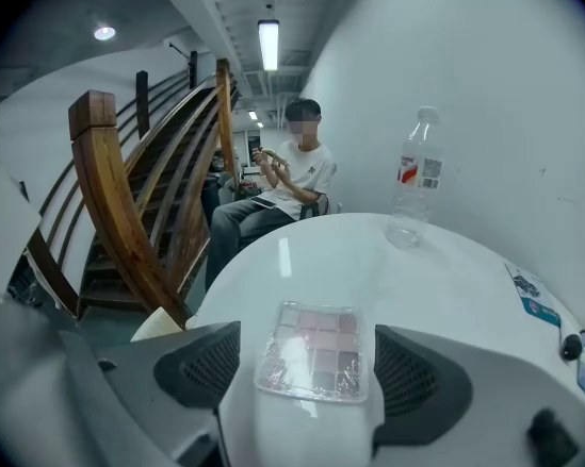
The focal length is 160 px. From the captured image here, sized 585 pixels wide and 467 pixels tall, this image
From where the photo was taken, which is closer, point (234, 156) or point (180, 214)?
point (180, 214)

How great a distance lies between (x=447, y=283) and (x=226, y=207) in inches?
34.96

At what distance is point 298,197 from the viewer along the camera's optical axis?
3.195ft

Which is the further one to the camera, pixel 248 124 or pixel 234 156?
pixel 248 124

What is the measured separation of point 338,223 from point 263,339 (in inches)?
10.84

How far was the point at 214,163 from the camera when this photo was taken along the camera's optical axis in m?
2.300

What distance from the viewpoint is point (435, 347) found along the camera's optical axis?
0.040 metres

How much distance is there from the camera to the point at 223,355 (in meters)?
0.065

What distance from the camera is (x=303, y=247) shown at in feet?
0.879

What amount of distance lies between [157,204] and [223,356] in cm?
154.9

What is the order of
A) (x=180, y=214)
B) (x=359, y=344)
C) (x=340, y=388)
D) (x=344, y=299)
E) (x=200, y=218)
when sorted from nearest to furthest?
(x=340, y=388), (x=359, y=344), (x=344, y=299), (x=180, y=214), (x=200, y=218)

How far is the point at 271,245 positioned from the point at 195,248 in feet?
4.710

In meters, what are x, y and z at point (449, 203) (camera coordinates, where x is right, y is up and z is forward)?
(0.493, 0.106, 0.378)

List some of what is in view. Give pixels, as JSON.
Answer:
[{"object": "water bottle", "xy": [418, 177]}, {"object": "clear eyeshadow palette", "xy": [314, 350]}]

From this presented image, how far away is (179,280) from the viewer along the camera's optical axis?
1.080 meters

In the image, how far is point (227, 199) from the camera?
1.979 metres

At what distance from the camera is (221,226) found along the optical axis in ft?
2.474

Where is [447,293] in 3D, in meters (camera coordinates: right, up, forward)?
(0.204, -0.076, 0.150)
